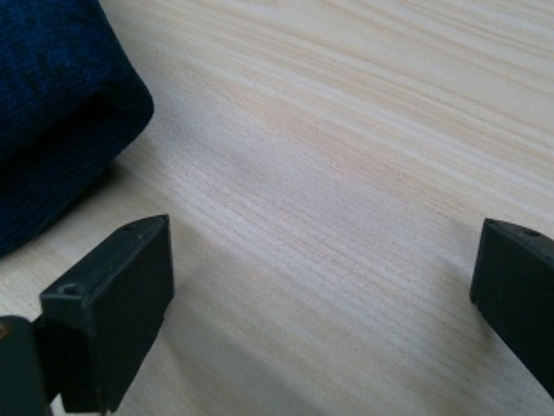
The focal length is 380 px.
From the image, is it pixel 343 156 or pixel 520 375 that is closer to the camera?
pixel 520 375

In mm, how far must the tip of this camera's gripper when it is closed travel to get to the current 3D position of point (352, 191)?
18

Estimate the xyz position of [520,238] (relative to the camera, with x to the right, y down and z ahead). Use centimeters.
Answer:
(4.9, 0.6, 7.4)

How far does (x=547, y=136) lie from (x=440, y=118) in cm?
3.6

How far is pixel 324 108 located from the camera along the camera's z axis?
0.443 feet

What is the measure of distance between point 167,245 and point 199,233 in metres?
0.029

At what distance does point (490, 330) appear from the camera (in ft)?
0.322

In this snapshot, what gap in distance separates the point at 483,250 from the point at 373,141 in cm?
5.7

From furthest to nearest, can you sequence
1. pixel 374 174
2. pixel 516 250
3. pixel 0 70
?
pixel 374 174 > pixel 0 70 > pixel 516 250

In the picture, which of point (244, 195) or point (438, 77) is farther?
point (438, 77)

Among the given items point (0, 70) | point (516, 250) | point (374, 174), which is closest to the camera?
point (516, 250)

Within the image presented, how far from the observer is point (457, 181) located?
0.119 metres

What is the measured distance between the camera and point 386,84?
14.0 centimetres

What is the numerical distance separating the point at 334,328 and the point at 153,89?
10.6 cm

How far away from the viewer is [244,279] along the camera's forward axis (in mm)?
106

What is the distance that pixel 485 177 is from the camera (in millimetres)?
119

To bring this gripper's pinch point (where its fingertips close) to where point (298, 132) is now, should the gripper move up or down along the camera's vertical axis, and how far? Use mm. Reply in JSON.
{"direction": "up", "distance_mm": 32}

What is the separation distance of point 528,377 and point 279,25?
0.489 ft

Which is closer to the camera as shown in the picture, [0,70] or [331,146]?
[0,70]

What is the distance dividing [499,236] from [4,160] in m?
0.127

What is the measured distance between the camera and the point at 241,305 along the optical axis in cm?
10.2

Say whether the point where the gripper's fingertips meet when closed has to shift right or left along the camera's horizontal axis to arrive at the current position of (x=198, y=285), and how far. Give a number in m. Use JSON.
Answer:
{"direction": "left", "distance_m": 0.033}

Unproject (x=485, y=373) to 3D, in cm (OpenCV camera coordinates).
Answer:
(5.3, 4.2, 9.3)

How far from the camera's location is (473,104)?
0.440 ft

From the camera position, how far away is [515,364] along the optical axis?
9.4 cm

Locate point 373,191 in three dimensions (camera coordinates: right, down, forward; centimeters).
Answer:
(3.0, -0.5, 11.8)

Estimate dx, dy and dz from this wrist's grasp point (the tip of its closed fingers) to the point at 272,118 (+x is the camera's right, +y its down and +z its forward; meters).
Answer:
(-0.013, -0.038, 0.021)
